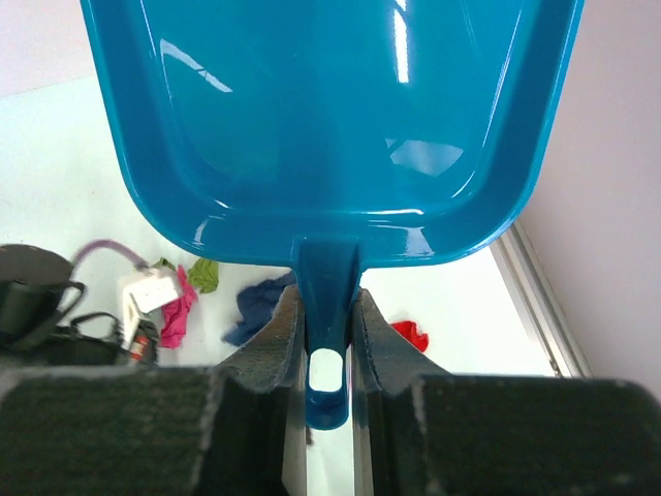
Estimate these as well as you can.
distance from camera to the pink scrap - 494mm.
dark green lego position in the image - Not visible.
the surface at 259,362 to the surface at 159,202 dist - 59mm.
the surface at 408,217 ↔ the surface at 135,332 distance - 319mm.
